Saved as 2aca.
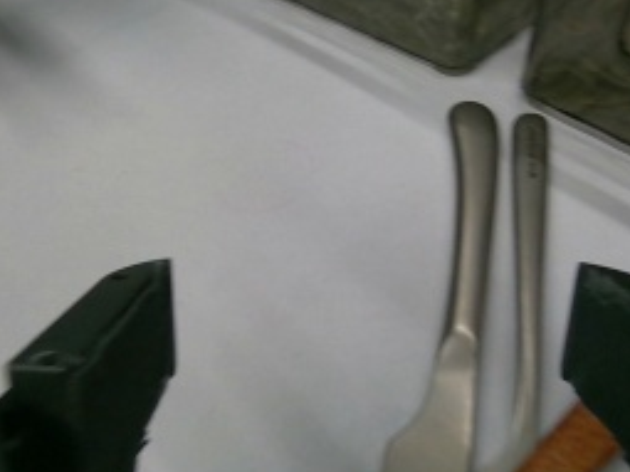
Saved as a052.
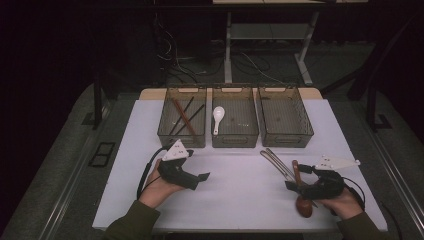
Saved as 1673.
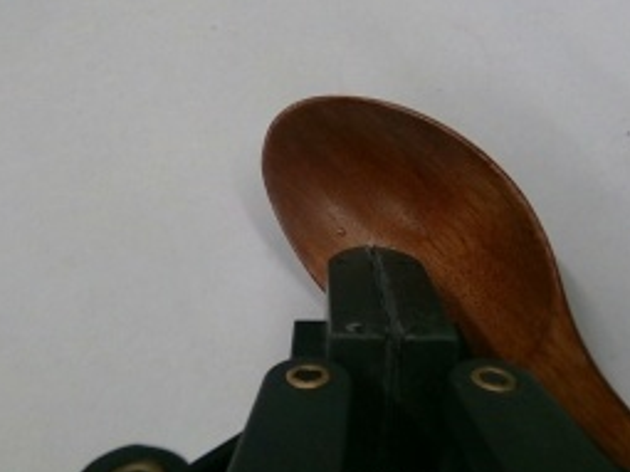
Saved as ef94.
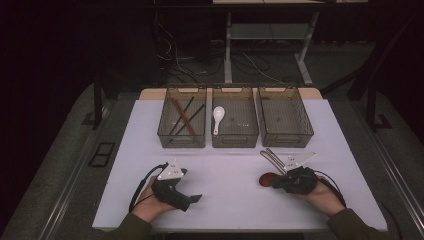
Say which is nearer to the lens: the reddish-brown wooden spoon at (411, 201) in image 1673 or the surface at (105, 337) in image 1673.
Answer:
The reddish-brown wooden spoon at (411, 201) in image 1673.
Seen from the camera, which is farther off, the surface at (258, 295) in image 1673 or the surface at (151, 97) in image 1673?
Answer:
The surface at (151, 97) in image 1673.
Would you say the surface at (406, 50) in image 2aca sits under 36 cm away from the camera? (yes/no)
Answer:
Yes.
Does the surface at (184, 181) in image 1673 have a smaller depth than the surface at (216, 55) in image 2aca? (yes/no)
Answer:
Yes.
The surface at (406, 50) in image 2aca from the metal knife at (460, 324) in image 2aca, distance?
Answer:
14.3 cm.
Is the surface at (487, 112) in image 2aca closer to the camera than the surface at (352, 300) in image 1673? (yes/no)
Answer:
No.
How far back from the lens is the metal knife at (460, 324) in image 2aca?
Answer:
15.4 cm.
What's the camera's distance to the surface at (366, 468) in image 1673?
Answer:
7.3 cm.
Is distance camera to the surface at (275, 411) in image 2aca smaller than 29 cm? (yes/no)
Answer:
Yes.
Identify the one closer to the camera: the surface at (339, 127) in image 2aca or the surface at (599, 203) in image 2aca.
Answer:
The surface at (599, 203) in image 2aca.
